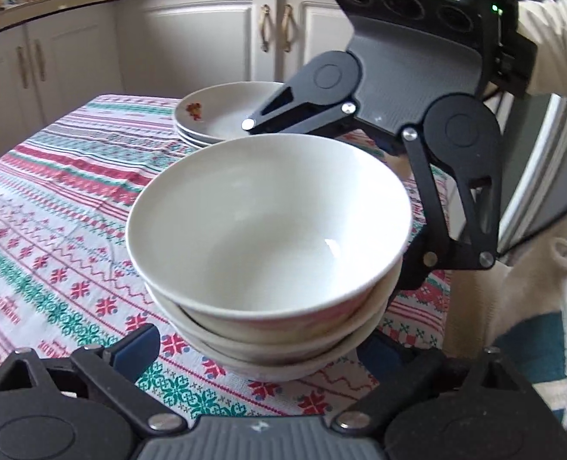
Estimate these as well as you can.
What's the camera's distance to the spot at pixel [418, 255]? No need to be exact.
0.14 meters
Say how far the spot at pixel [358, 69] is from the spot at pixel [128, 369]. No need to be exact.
0.19 meters
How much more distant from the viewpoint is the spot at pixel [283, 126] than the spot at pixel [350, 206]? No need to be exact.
0.05 meters
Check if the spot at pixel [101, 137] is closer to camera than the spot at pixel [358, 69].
No
